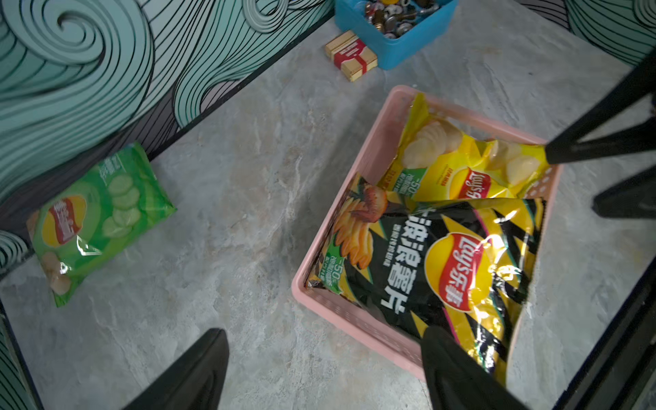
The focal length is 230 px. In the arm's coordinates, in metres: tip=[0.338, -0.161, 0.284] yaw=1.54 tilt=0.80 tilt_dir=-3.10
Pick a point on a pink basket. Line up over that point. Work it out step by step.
Pink basket: at (374, 333)
Spot straight below the gripper: (337, 305)
Error right in the picture ≈ 0.049 m
Error up in the picture ≈ -0.034 m
Picture right, in the arm's axes = (cos(yaw), sin(yaw)) = (cos(1.54), sin(1.54)) = (0.031, 1.000)
Picture up, in the arm's axes = (-sin(yaw), cos(yaw)) = (-1.000, 0.031)
Move = error right × picture right + error up × picture up = 0.049 × (0.031, 1.000) + (-0.034) × (-1.000, 0.031) = (0.036, 0.048) m
Target = tip + move = (0.338, -0.161) + (0.036, 0.048) = (0.374, -0.113) m
Distance to move = √(0.036² + 0.048²) = 0.060 m
Lined up already (within 0.02 m)? 0.060 ≥ 0.02, so no
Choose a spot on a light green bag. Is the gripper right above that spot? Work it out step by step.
Light green bag: at (110, 207)
Spot straight below the gripper: (337, 305)
Error right in the picture ≈ -0.342 m
Error up in the picture ≈ 0.135 m
Picture right, in the arm's axes = (cos(yaw), sin(yaw)) = (cos(1.54), sin(1.54)) = (0.031, 1.000)
Picture up, in the arm's axes = (-sin(yaw), cos(yaw)) = (-1.000, 0.031)
Move = error right × picture right + error up × picture up = -0.342 × (0.031, 1.000) + 0.135 × (-1.000, 0.031) = (-0.146, -0.338) m
Target = tip + move = (0.338, -0.161) + (-0.146, -0.338) = (0.192, -0.499) m
Distance to move = √((-0.146)² + (-0.338)²) = 0.368 m
Lined up (within 0.02 m)? 0.368 ≥ 0.02, so no
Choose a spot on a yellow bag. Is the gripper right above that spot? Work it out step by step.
Yellow bag: at (440, 168)
Spot straight below the gripper: (337, 305)
Error right in the picture ≈ 0.154 m
Error up in the picture ≈ 0.174 m
Picture right, in the arm's axes = (cos(yaw), sin(yaw)) = (cos(1.54), sin(1.54)) = (0.031, 1.000)
Picture up, in the arm's axes = (-sin(yaw), cos(yaw)) = (-1.000, 0.031)
Move = error right × picture right + error up × picture up = 0.154 × (0.031, 1.000) + 0.174 × (-1.000, 0.031) = (-0.169, 0.159) m
Target = tip + move = (0.338, -0.161) + (-0.169, 0.159) = (0.169, -0.002) m
Distance to move = √((-0.169)² + 0.159²) = 0.232 m
Lined up (within 0.02 m)? 0.232 ≥ 0.02, so no
